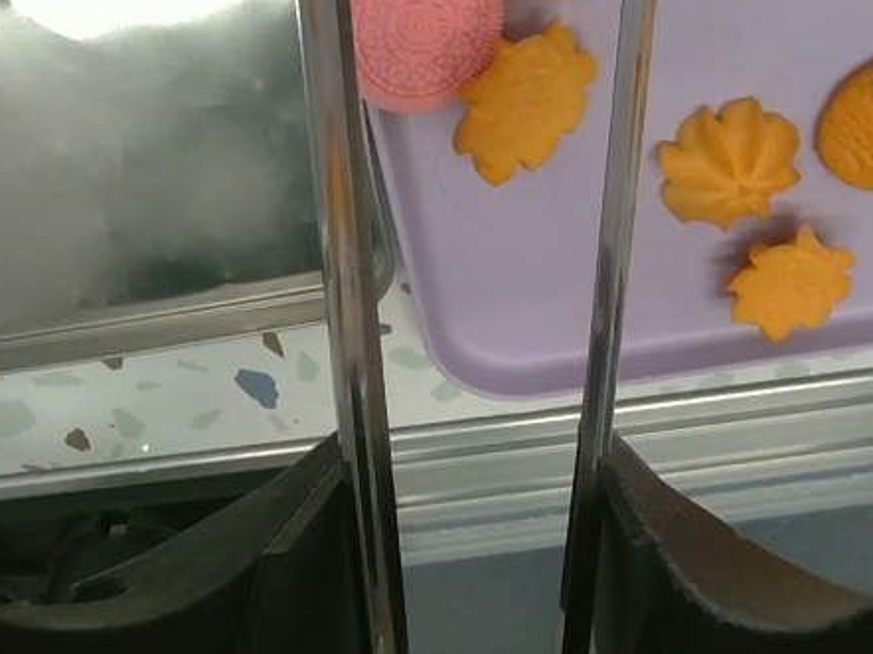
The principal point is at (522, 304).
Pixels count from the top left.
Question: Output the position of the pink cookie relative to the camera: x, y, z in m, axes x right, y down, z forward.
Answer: -0.022, -0.070, 0.182

